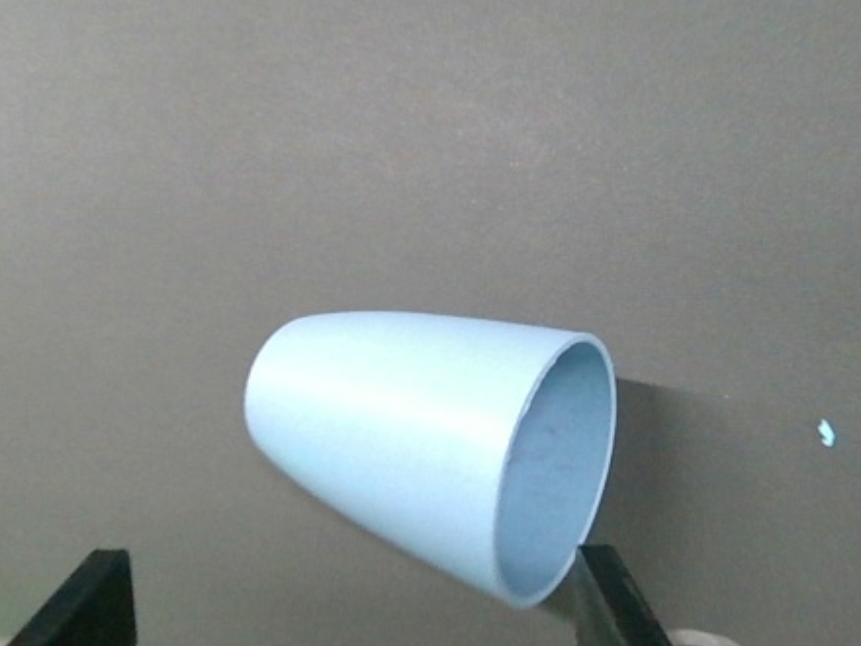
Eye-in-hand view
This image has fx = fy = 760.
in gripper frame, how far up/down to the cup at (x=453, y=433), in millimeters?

up: 27 mm

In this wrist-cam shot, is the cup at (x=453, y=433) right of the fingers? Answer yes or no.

yes

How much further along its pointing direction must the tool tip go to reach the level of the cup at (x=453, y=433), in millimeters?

approximately 35 mm

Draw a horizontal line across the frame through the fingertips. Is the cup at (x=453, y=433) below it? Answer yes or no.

no

